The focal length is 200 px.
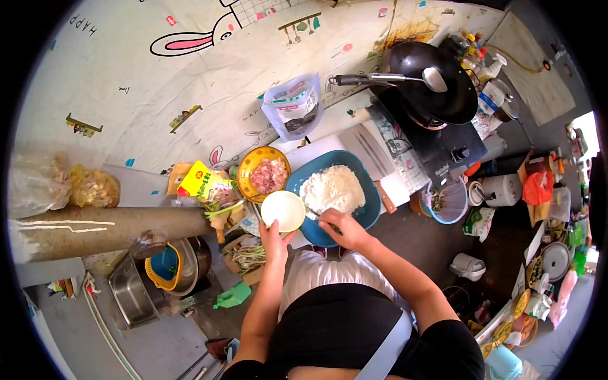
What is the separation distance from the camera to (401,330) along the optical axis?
215 mm

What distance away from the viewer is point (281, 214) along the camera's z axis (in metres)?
0.493

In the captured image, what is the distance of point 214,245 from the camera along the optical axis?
3.740 feet

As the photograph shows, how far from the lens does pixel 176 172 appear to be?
0.502 meters

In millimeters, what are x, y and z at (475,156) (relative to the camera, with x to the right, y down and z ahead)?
(616, -160, 501)

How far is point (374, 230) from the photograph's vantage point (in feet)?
4.322

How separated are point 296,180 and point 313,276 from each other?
0.998 ft

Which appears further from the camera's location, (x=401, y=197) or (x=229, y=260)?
(x=229, y=260)

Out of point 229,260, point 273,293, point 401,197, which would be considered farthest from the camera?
point 229,260

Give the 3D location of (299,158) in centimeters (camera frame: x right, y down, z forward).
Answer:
(-2.5, -14.5, 65.3)

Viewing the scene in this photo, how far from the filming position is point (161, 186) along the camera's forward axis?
504 millimetres

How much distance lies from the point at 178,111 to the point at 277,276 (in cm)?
42.7

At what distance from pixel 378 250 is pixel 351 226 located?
0.084m

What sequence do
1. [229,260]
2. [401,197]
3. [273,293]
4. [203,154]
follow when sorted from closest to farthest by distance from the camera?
[273,293] → [203,154] → [401,197] → [229,260]

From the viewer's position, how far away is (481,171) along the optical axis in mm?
1022

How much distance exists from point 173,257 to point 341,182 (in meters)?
0.924

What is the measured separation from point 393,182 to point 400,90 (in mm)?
319

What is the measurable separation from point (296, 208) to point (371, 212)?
9.19 inches

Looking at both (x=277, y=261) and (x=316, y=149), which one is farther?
(x=316, y=149)

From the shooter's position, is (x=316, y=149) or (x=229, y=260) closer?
(x=316, y=149)

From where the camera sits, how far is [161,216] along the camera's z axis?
417mm

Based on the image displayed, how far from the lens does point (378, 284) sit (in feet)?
1.312

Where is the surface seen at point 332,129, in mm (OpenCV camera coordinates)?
(91, -258, 668)
